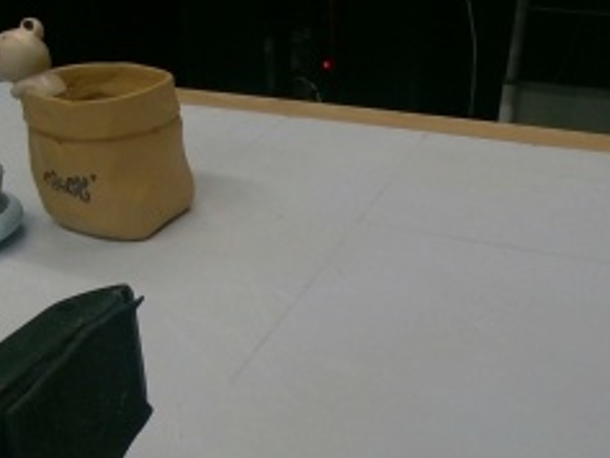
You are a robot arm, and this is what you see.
which direction does the tan bag-shaped pot at <104, 129> have to move sideways to be centered in the pic? Format: JSON
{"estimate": "right"}
I'm curious, is the tan bag-shaped pot at <104, 129> narrower than 4.8 cm? Format: JSON
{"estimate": false}
